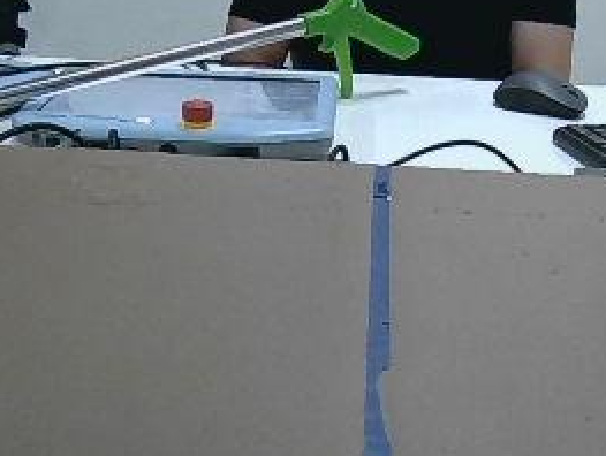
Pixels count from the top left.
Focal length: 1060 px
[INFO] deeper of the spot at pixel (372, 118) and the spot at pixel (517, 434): spot at pixel (372, 118)
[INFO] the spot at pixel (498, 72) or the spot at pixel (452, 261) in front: spot at pixel (452, 261)
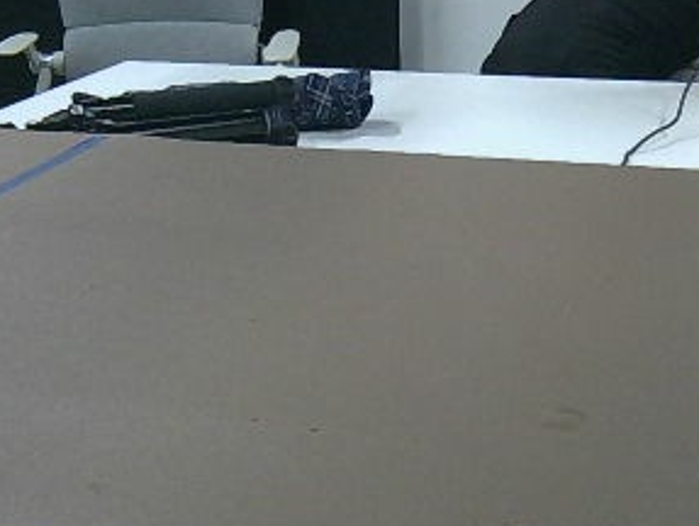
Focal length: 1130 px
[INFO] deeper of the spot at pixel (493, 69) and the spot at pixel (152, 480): spot at pixel (493, 69)
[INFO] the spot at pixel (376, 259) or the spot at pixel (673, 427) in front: spot at pixel (673, 427)
